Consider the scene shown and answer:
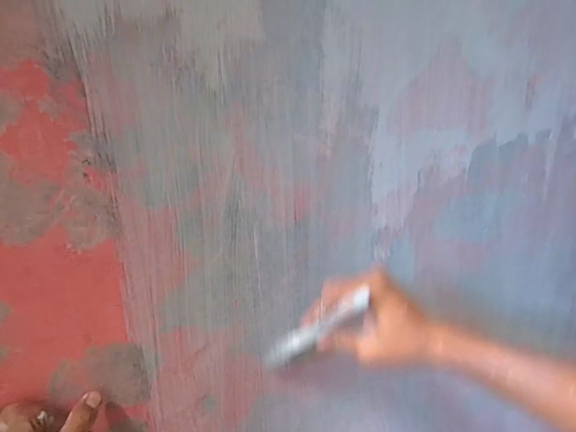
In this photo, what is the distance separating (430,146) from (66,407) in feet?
1.685

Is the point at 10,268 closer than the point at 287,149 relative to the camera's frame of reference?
Yes

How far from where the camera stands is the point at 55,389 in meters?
0.362

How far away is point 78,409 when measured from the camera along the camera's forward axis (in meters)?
0.347

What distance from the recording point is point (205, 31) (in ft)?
1.149

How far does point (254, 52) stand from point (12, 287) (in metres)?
0.306

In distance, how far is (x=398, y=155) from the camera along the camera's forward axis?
0.492 meters

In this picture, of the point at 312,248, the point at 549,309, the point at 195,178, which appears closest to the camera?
the point at 195,178

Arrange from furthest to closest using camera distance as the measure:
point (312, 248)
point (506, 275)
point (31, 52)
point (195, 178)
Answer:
point (506, 275) → point (312, 248) → point (195, 178) → point (31, 52)

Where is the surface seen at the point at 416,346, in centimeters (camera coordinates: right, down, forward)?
(11.9, 12.2, 35.4)

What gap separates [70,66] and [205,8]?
0.418 feet

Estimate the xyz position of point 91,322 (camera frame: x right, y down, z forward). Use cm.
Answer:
(-18.9, 10.3, 36.5)

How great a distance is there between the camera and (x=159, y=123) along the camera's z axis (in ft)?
1.152

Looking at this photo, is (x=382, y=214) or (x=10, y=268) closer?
(x=10, y=268)

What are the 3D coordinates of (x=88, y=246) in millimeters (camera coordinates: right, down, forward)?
(-183, 28, 346)

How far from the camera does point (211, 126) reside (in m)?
0.373

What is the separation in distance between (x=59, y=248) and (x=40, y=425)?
15.7 cm

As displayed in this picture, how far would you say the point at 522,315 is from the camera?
0.720 meters

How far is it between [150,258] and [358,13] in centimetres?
34.2

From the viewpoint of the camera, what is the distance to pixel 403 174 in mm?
505

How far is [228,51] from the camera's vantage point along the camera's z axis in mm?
363

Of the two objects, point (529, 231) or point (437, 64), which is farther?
point (529, 231)

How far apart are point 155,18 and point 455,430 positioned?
31.92 inches
